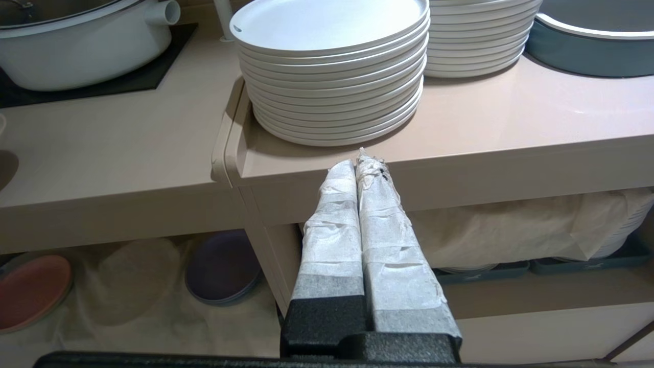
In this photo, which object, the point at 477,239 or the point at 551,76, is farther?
the point at 477,239

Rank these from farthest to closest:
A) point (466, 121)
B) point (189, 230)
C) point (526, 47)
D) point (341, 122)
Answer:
point (526, 47), point (189, 230), point (466, 121), point (341, 122)

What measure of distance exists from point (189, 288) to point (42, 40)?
0.533 meters

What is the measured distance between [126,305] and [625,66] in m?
1.015

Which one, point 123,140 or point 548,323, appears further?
point 548,323

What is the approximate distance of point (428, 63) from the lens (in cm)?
47.2

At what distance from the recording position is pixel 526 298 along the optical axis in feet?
2.364

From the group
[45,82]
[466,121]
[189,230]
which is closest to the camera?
[466,121]

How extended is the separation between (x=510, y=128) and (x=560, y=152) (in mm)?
60

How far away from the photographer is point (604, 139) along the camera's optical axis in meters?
0.367

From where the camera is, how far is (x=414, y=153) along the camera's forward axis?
1.238 feet

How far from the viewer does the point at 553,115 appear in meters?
0.404

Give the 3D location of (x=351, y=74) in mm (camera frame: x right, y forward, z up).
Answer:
(24, 325, 111)

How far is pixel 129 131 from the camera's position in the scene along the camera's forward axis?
0.479 meters

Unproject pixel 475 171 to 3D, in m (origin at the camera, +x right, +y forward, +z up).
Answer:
(0.175, 0.387, 0.017)

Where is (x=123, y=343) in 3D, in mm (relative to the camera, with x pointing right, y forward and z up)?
(-450, 714, -346)

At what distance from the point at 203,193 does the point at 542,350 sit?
37.88 inches

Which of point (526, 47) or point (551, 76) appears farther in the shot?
point (526, 47)

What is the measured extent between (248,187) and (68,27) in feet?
1.468

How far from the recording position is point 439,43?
0.448 meters

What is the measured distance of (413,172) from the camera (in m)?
0.382

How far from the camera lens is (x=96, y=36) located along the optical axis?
564 mm

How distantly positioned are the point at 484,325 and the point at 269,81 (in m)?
0.705
